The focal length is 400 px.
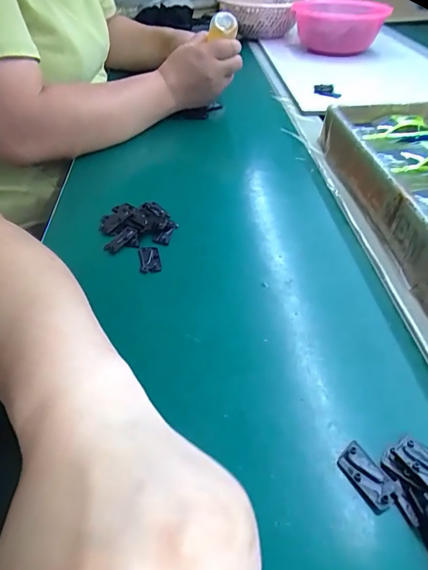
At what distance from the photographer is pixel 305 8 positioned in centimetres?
73.2

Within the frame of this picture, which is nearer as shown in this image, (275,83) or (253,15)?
(275,83)

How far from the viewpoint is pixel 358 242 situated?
37.5cm

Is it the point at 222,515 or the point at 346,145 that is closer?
the point at 222,515

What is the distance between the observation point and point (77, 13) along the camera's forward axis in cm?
59.3

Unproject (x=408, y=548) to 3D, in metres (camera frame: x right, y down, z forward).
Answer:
(0.095, 0.129, 0.198)

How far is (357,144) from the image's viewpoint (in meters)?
0.417

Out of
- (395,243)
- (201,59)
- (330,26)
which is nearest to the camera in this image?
(395,243)

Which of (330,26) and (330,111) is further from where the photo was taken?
(330,26)

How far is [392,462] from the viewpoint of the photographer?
0.729 ft

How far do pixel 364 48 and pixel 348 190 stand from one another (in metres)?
0.544

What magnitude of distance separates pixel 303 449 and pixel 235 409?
4.6 cm

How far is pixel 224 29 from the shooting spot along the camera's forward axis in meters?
0.519

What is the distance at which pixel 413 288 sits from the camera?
1.043ft

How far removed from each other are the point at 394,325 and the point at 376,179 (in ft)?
0.500

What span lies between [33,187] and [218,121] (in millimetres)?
307

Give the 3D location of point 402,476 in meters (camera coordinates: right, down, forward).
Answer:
(0.101, 0.102, 0.216)

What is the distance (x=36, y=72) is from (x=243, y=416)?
1.442ft

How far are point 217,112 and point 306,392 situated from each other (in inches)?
20.11

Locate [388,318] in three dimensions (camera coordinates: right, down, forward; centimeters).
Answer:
(13.3, 2.5, 30.6)

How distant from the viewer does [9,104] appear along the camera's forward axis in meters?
0.427

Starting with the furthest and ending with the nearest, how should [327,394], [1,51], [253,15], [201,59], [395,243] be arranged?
[253,15]
[201,59]
[1,51]
[395,243]
[327,394]

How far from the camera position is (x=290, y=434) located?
0.239 metres
